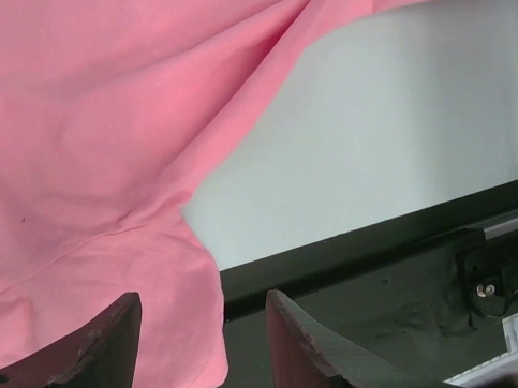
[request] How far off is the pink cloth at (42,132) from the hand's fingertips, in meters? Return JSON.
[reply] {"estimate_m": 0.172}
